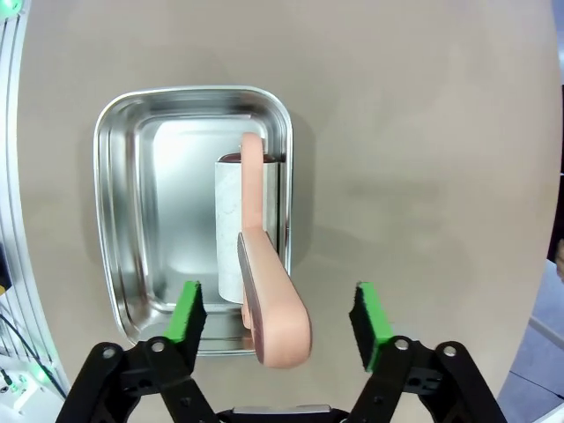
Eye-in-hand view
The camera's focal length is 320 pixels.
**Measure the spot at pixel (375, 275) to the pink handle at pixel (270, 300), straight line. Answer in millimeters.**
185

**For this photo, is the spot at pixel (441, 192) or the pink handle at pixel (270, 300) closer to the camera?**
pink handle at pixel (270, 300)

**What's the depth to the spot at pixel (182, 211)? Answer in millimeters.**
246

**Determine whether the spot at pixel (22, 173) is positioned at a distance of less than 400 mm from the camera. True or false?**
True

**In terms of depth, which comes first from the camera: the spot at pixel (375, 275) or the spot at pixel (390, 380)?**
spot at pixel (390, 380)

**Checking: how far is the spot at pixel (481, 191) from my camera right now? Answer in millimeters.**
276

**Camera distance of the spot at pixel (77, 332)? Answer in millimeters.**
259

